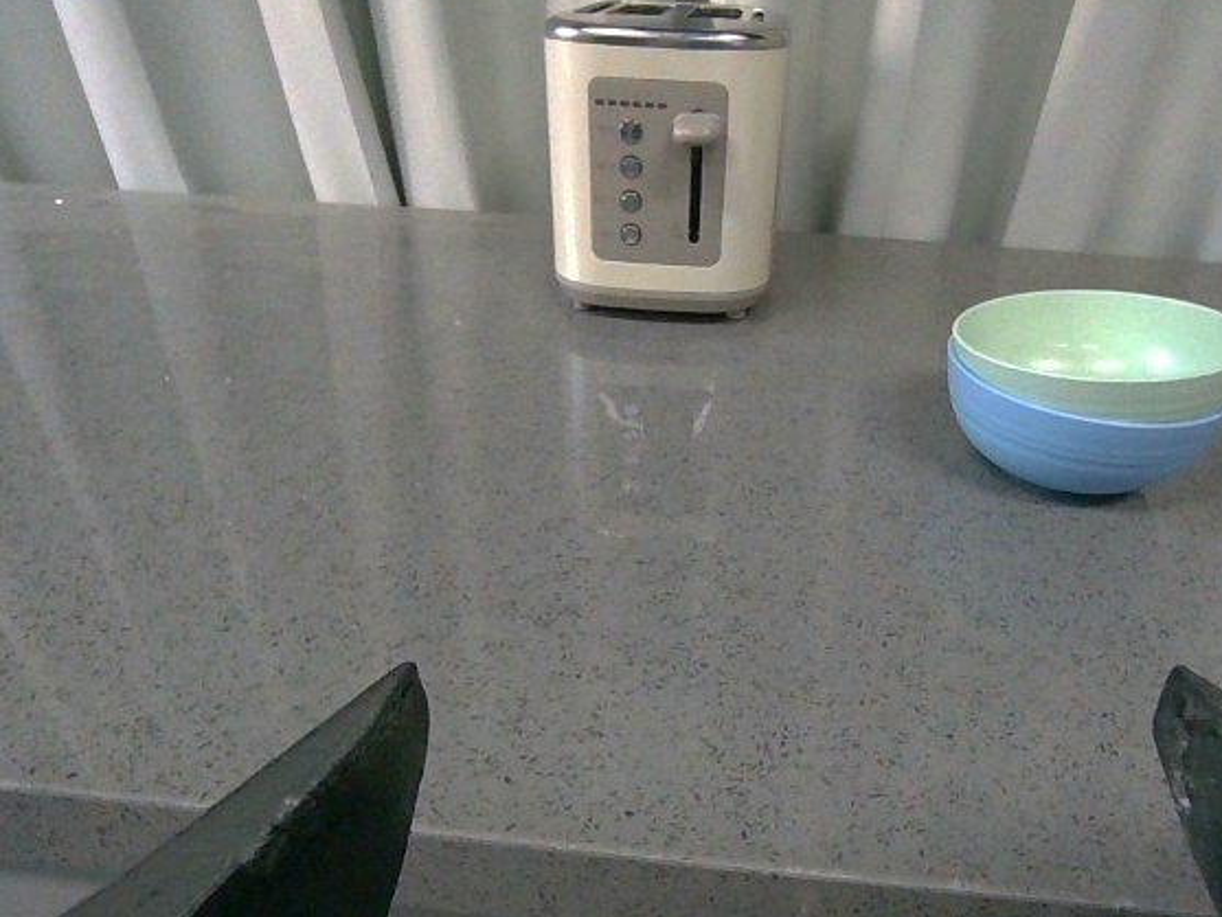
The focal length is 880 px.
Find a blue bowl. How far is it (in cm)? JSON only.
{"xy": [1045, 446], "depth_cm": 39.4}
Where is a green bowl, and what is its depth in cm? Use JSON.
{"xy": [1109, 356], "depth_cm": 46.3}
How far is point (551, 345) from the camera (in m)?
0.57
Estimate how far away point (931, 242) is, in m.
0.81
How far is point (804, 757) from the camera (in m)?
0.28
